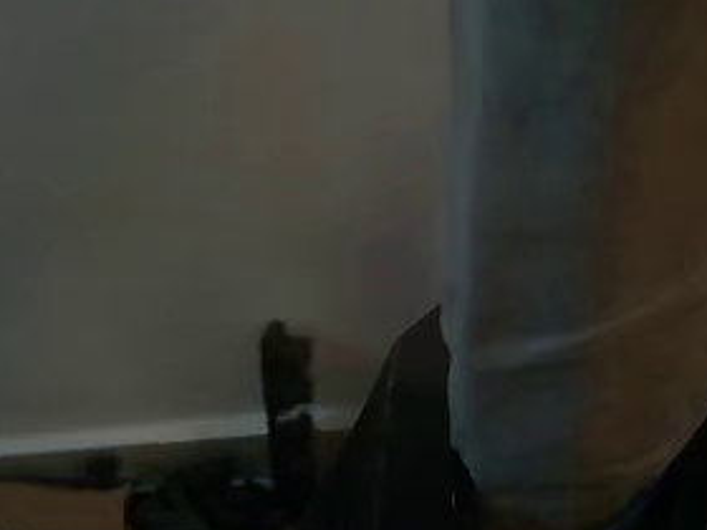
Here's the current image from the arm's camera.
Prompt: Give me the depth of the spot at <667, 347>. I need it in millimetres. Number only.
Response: 61

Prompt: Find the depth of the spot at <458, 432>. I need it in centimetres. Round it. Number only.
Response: 7

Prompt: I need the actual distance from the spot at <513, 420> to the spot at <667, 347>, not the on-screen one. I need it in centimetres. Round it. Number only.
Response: 1

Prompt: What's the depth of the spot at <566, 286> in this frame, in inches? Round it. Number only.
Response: 2

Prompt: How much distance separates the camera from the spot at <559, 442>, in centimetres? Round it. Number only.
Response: 7

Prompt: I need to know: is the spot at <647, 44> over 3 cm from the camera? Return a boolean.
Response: true

